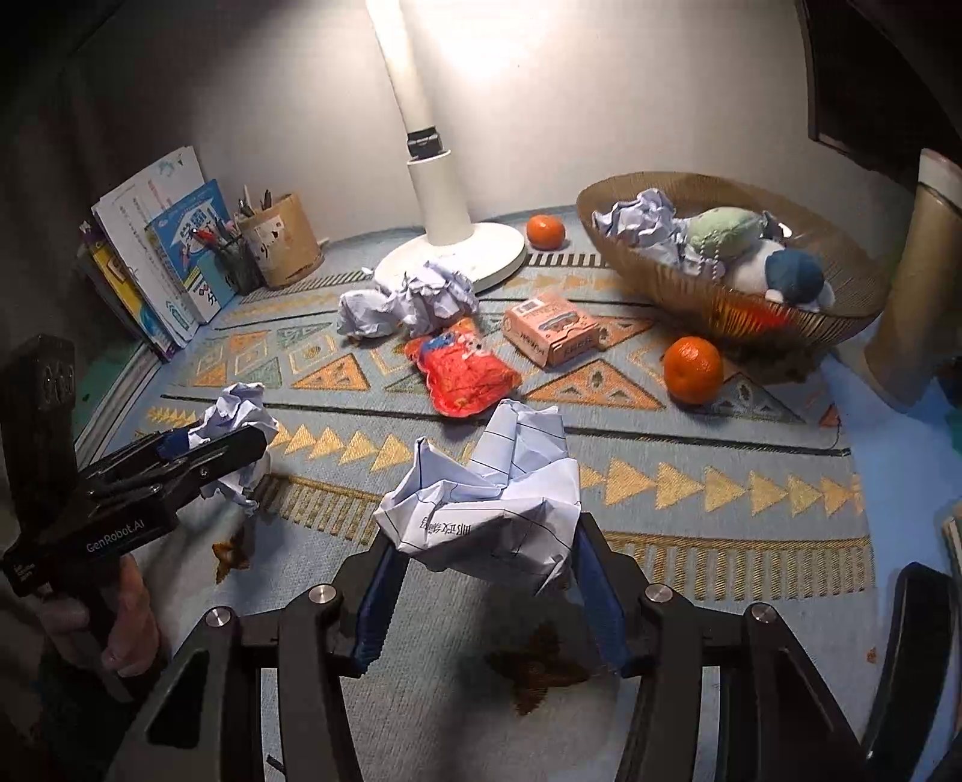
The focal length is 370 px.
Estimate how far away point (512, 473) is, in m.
0.124
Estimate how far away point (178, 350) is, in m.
0.445
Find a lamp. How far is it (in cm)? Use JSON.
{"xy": [482, 251], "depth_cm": 33.8}
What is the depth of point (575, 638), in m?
0.138
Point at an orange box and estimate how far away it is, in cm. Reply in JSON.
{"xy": [546, 326], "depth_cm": 23.7}
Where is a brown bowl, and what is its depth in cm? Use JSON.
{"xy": [736, 319], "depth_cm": 16.7}
